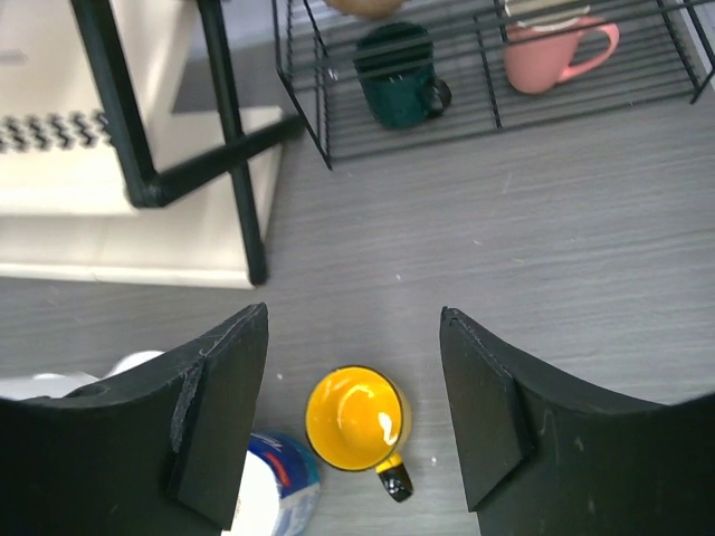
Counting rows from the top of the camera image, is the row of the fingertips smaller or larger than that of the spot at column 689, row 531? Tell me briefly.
The row number is smaller for the fingertips.
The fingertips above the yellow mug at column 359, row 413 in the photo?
Yes.
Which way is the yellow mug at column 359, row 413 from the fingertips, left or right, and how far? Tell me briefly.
0.2 centimeters right or so.
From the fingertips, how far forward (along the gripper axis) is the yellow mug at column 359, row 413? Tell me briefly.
8.9 centimeters more.
